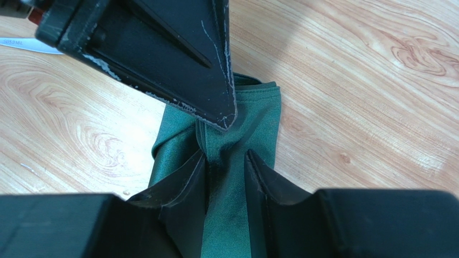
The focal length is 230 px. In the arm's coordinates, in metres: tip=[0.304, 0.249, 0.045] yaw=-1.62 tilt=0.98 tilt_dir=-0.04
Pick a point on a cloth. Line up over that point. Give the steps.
Cloth: pixel (187, 135)
Spot straight below the gripper: (225, 154)
Gap right in the picture: about -0.029 m
Gap up in the picture: about 0.014 m
Picture right, in the arm's axes = (cos(yaw), sin(yaw)) = (cos(-1.62), sin(-1.62)) = (-0.049, -0.999)
Picture up, in the arm's axes = (-sin(yaw), cos(yaw)) = (0.999, -0.049)
Move = gap right * picture right + gap up * picture up = -0.029 * (-0.049, -0.999) + 0.014 * (0.999, -0.049) = (0.015, 0.028) m
New position = tip + move = (0.304, 0.249) + (0.015, 0.028) = (0.319, 0.277) m
Distance to move = sqrt(0.015^2 + 0.028^2) = 0.032 m
Lined up before the move (within 0.02 m)? 0.032 >= 0.02, so no
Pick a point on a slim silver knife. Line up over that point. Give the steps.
Slim silver knife: pixel (27, 44)
Spot straight below the gripper: (225, 154)
Gap right in the picture: about -0.165 m
Gap up in the picture: about 0.092 m
Picture right, in the arm's axes = (cos(yaw), sin(yaw)) = (cos(-1.62), sin(-1.62)) = (-0.049, -0.999)
Picture up, in the arm's axes = (-sin(yaw), cos(yaw)) = (0.999, -0.049)
Move = gap right * picture right + gap up * picture up = -0.165 * (-0.049, -0.999) + 0.092 * (0.999, -0.049) = (0.100, 0.160) m
New position = tip + move = (0.304, 0.249) + (0.100, 0.160) = (0.404, 0.409) m
Distance to move = sqrt(0.100^2 + 0.160^2) = 0.189 m
Lined up before the move (within 0.02 m)? 0.189 >= 0.02, so no
